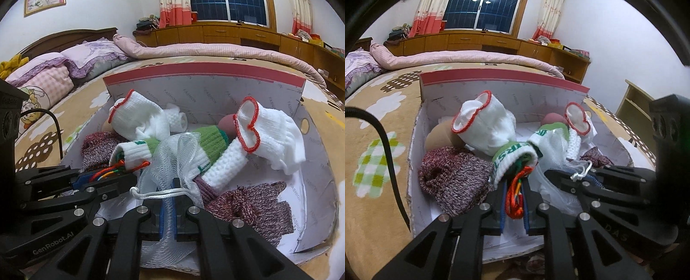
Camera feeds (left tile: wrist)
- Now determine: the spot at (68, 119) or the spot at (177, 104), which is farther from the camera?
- the spot at (68, 119)
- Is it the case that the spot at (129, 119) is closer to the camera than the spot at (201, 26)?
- yes
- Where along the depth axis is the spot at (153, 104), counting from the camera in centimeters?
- approx. 15.8cm
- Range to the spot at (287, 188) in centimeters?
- approx. 10.4cm
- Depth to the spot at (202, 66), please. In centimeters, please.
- approx. 14.3cm
